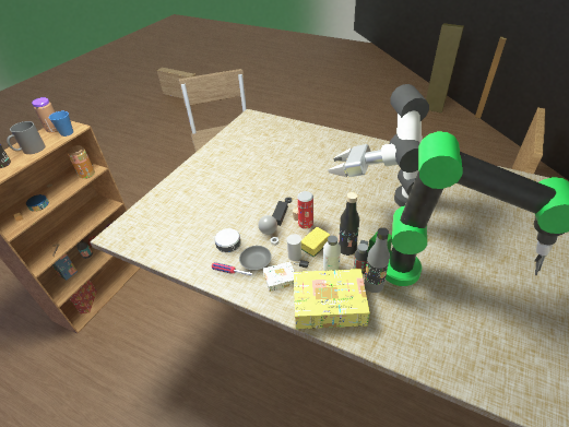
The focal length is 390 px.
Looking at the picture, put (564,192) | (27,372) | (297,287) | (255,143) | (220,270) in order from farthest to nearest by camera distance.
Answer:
(27,372)
(255,143)
(220,270)
(297,287)
(564,192)

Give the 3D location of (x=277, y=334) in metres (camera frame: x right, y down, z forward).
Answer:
(-0.035, 0.655, 2.116)

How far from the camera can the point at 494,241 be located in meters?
1.283

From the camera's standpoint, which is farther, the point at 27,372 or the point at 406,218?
the point at 27,372

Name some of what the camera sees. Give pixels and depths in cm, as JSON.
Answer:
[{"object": "can", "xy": [305, 210], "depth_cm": 130.5}, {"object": "sponge", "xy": [315, 241], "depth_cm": 126.7}, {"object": "bowl", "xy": [255, 257], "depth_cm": 128.1}]

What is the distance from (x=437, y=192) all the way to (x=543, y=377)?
53.2cm

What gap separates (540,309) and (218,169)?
1.237 m

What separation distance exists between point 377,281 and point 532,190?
1.506 feet

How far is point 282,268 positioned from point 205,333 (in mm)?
1131

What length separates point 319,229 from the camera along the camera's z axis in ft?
4.286

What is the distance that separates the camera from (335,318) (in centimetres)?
105.1

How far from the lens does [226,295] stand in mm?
1180

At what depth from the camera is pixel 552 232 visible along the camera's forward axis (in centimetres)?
92.9

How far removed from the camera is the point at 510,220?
135.4 cm

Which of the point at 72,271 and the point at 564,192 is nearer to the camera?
the point at 564,192

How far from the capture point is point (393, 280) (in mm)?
1161

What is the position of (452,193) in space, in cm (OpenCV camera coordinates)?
(64.2, -7.5, 147.1)

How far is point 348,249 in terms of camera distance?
125.2cm
